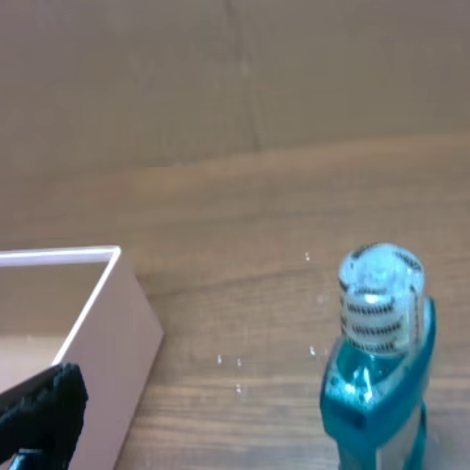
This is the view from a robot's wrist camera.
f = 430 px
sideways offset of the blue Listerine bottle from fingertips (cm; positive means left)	-4
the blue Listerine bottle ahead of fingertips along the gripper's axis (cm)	5
